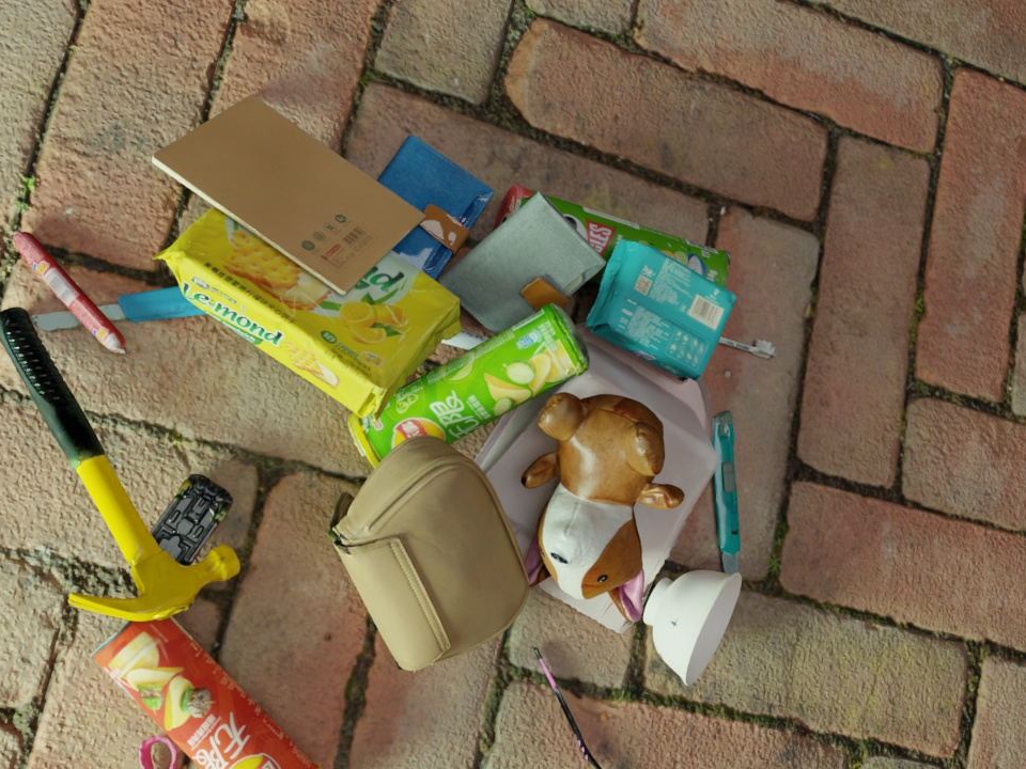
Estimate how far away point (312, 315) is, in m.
0.841
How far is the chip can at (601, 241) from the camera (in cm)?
98.6
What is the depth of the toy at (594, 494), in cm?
86.7
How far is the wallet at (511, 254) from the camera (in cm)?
93.2
